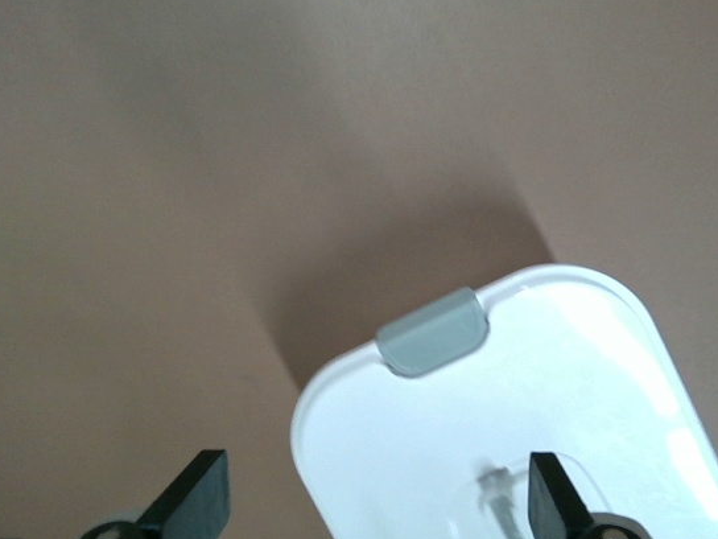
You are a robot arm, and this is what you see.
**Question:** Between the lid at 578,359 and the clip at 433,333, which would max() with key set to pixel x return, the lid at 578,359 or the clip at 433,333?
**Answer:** the lid

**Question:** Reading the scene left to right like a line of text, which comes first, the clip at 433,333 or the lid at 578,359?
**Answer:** the clip

